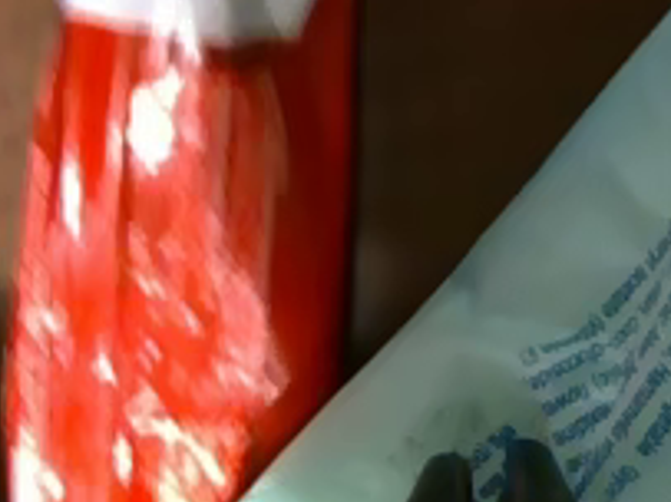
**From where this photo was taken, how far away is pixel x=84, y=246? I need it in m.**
0.099

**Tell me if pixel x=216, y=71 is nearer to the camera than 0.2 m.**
yes

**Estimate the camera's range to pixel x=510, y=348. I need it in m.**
0.091

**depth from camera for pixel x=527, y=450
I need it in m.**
0.091

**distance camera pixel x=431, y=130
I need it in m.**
0.104

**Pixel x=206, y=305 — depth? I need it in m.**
0.098

